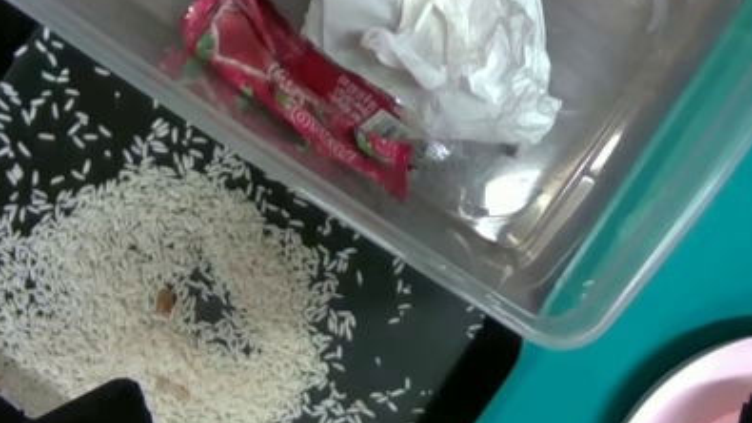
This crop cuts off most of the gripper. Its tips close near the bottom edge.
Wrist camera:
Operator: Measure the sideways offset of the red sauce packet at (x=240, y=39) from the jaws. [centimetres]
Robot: Measured sideways from the fingers, the position of the red sauce packet is 8.6 centimeters to the left.
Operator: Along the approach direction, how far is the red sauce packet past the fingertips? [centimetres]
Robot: For the fingertips to be even with the red sauce packet, the arm must advance 18.8 centimeters.
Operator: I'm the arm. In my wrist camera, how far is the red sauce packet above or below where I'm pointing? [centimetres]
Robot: The gripper's vertical error to the red sauce packet, expressed in its own frame, is 1.8 centimeters up.
